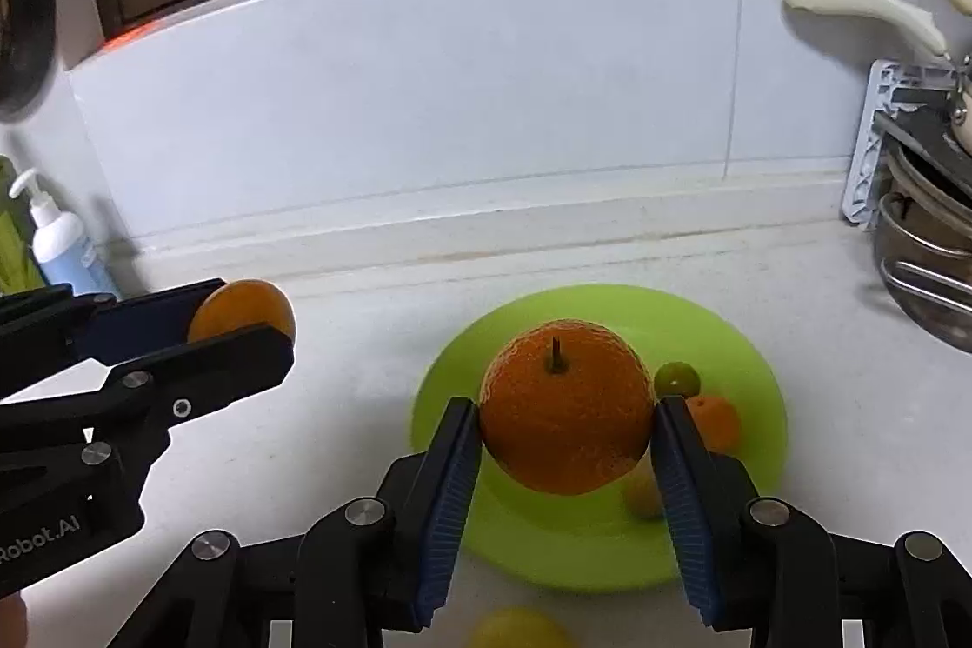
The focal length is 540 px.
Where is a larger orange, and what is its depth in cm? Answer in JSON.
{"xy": [565, 396], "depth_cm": 10.6}
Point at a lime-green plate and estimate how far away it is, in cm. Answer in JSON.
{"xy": [550, 541], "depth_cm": 24.4}
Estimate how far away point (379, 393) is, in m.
0.341
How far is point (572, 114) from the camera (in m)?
0.407
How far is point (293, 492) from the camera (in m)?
0.276
